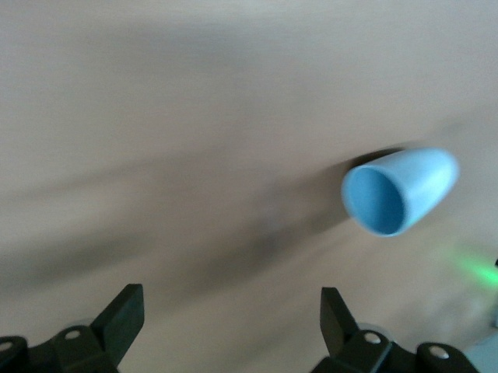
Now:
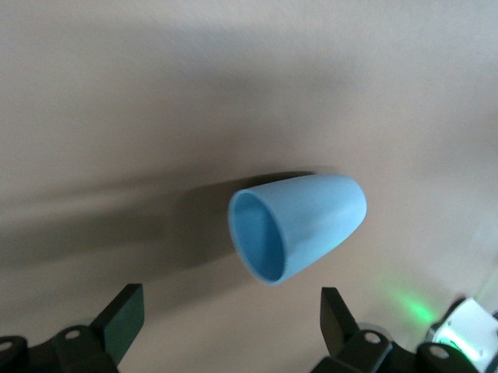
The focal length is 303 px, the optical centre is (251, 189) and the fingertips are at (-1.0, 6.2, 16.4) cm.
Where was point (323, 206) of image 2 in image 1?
[430, 171]
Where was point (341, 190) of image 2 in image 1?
[439, 158]
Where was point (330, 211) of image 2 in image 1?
[435, 174]
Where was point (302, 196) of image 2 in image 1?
[414, 165]
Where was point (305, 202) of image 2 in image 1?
[418, 169]
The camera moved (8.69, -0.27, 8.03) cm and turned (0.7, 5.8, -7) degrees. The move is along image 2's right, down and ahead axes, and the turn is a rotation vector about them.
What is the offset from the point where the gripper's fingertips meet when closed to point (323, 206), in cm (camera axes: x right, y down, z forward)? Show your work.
Match in image 1: (430, 171)
Lens distortion: small
Corrected for the turn = (430, 171) rotated by (-0.7, -5.8, 7) degrees = (391, 195)
Parallax in x = 391 - 323 = 68 px
Pixels from centre = 391 - 251 = 140 px
Depth = (focal length * move right - pixels from centre * move ahead) / parallax = (303 * 8.69 - 140 * 8.03) / 68 = (2633.07 - 1124.2) / 68 = 1508.87 / 68 = 22.2 cm
Right of the camera = (x - centre x) * depth / focal length = (323 - 251) * 22.2 / 303 = 5.3 cm
Down from the camera = (y - centre y) * depth / focal length = (206 - 189) * 22.2 / 303 = 1.2 cm
Offset = (right, down, depth) - fingertips = (5.3, 1.2, 22.2) - (-1.0, 6.2, 16.4) = (6.3, -5.0, 5.8) cm
Between the fingers? no
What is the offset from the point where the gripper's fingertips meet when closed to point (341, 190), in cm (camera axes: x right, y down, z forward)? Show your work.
Match in image 1: (439, 158)
Lens distortion: small
Corrected for the turn = (439, 158) rotated by (-0.7, -5.8, 7) degrees = (401, 183)
Parallax in x = 401 - 341 = 60 px
Pixels from centre = 401 - 251 = 150 px
Depth = (focal length * move right - pixels from centre * move ahead) / parallax = (303 * 8.69 - 150 * 8.03) / 60 = (2633.07 - 1204.5) / 60 = 1428.57 / 60 = 23.8 cm
Right of the camera = (x - centre x) * depth / focal length = (341 - 251) * 23.8 / 303 = 7.1 cm
Down from the camera = (y - centre y) * depth / focal length = (190 - 189) * 23.8 / 303 = 0.1 cm
Offset = (right, down, depth) - fingertips = (7.1, 0.1, 23.8) - (-1.0, 6.2, 16.4) = (8.1, -6.1, 7.4) cm
Between the fingers? no
